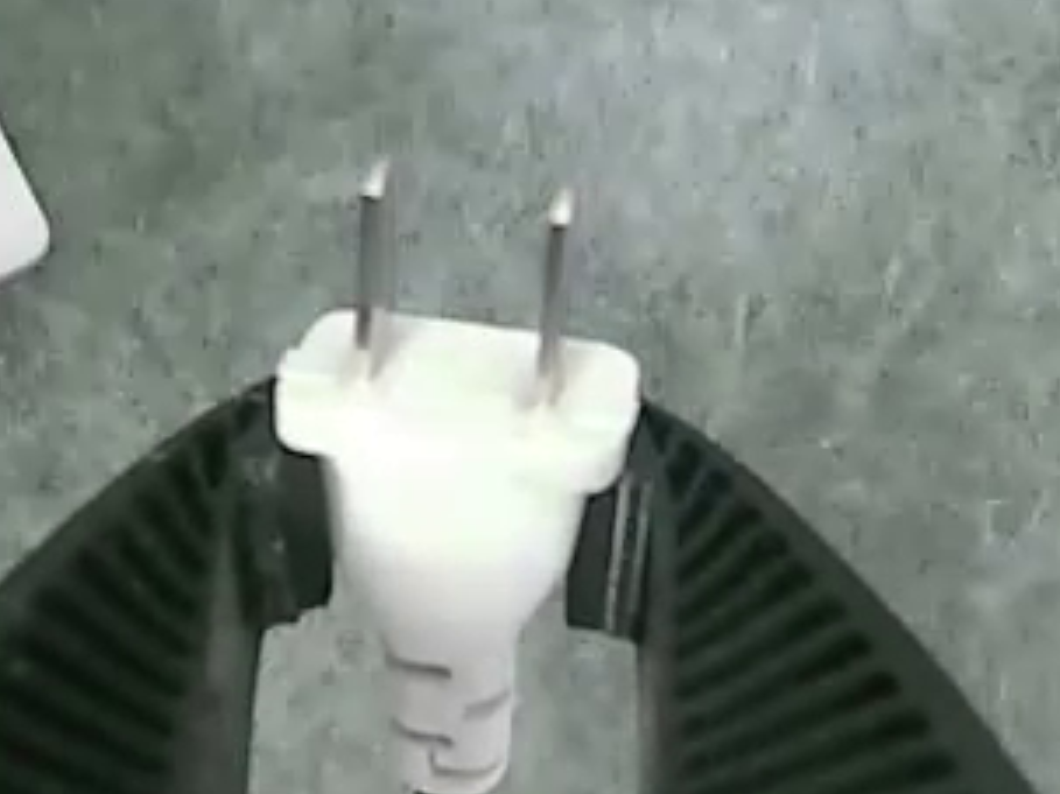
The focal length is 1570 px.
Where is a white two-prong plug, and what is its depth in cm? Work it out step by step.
Position in the image: (467, 435)
Endpoints: (278, 411), (575, 526)
Apparent span = √((575 − 278)² + (526 − 411)²) = 318 px
True span ≈ 2.3 cm
Depth = focal length × true span ÷ apparent span = 1570 × 2.3 ÷ 318 = 11.4 cm
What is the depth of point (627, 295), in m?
0.22
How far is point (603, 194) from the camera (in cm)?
21.7
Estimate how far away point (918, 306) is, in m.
0.23
